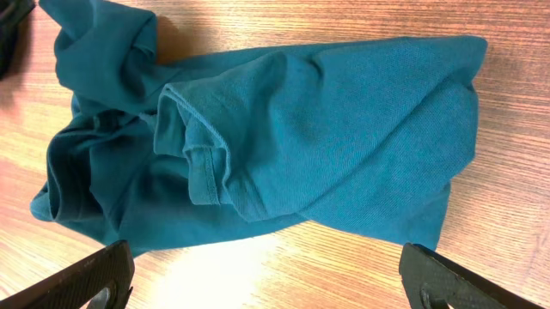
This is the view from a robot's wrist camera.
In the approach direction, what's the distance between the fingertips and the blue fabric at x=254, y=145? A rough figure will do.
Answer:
Approx. 11 centimetres
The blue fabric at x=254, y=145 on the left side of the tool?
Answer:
Yep
